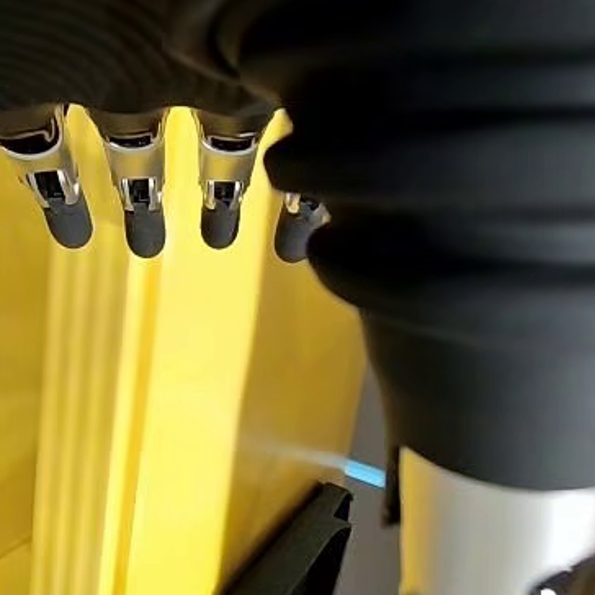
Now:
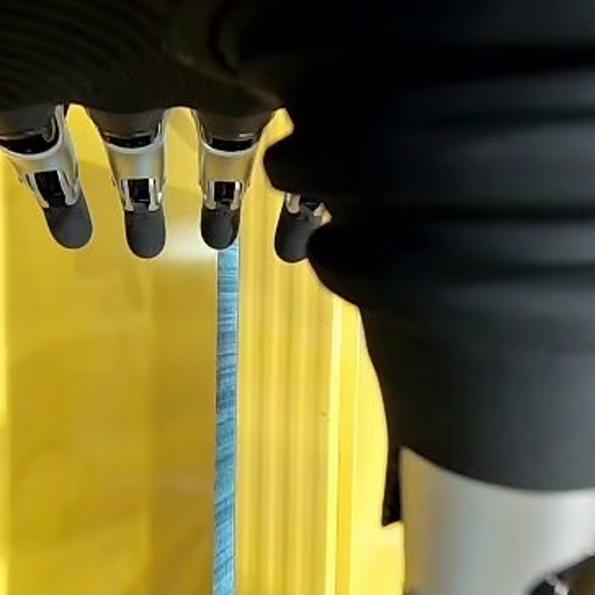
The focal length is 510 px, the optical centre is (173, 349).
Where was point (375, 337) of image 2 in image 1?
on the gripper
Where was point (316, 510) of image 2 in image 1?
[105, 338]
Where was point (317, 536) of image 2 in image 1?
[104, 364]
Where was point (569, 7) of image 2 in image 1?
on the gripper
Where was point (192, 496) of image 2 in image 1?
hidden
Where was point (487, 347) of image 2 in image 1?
on the gripper
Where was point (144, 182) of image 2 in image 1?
on the gripper
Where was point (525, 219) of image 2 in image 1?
on the gripper
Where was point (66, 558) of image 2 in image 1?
out of view
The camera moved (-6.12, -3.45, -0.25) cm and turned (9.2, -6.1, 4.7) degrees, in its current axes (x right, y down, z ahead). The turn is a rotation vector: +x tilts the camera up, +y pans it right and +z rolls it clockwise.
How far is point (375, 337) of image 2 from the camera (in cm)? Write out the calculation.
Match in image 1: it moves with the camera, so can't triangulate
Estimated depth ≈ 6.2 cm
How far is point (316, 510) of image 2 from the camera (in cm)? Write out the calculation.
Match in image 1: (105, 338)
Lens distortion: small
Corrected for the turn = (105, 338) rotated by (-9.2, 6.1, -4.7) degrees = (162, 423)
Disparity in x = 162 - 316 = -154 px
Pixels from centre = 162 - 173 = -11 px
Depth = (focal length · move right - pixels from centre · move ahead) / disparity = (510 · (-6.12) - (-11) · (-0.25)) / (-154) = (-3121.2 - 2.75) / (-154) = -3123.95 / (-154) = 20.3 cm
